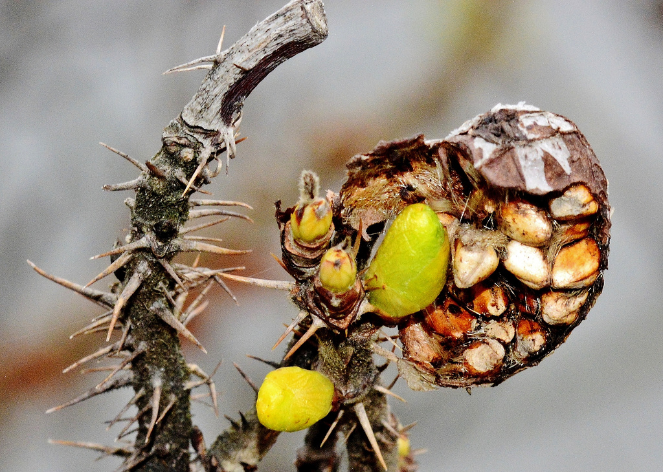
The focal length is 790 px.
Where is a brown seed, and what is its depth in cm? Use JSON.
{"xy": [573, 203], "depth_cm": 6.4}
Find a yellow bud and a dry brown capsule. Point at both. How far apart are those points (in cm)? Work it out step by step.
Yellow bud: pixel (294, 398), depth ≈ 7.0 cm
Dry brown capsule: pixel (522, 224), depth ≈ 6.5 cm
Offset in the image plane ≈ 2.4 cm
Depth offset = 7.0 - 6.5 = 0.5 cm
Distance = √(offset in the image plane² + depth offset²) = √(2.4² + 0.5²) = 2.5 cm
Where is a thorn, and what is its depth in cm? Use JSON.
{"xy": [79, 288], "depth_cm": 8.1}
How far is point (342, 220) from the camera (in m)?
0.072
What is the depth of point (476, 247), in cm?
6.7
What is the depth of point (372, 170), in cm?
7.1
